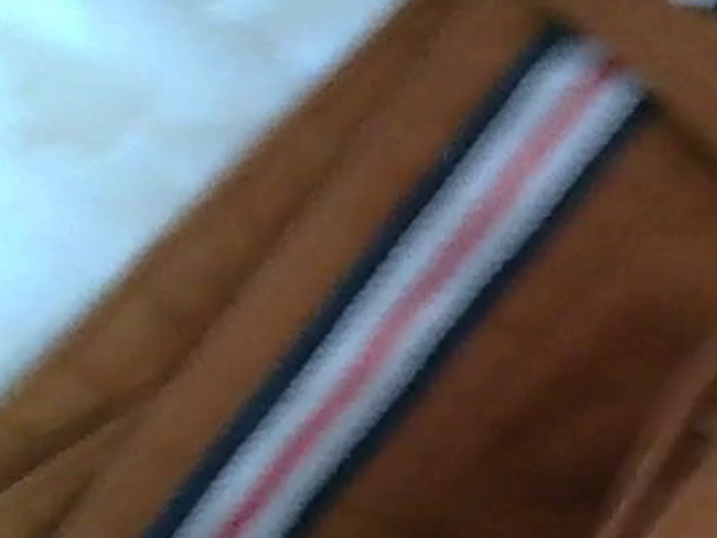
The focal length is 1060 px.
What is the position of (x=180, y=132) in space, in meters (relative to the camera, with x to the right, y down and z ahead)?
(-0.026, -0.020, 0.170)

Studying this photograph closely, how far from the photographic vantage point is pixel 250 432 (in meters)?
0.157

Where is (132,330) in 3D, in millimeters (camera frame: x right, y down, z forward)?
(-33, 10, 165)

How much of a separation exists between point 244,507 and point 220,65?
6.7 cm

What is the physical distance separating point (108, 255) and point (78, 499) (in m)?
0.038

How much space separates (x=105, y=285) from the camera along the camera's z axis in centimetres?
17.1

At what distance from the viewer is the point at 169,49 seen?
0.169 m

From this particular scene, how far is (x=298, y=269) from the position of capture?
0.158 meters

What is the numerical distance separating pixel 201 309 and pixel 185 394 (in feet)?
0.044

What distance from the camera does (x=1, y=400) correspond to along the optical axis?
6.48 inches

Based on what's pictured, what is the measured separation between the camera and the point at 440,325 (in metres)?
0.157

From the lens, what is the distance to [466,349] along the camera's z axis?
15.6 centimetres

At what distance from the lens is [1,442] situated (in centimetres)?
16.3

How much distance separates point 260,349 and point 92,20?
55mm

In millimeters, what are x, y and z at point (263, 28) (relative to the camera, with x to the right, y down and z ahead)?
(-14, -36, 170)

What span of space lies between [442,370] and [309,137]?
0.040 metres

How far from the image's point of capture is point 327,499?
156 mm

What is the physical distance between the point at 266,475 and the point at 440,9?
2.88 inches
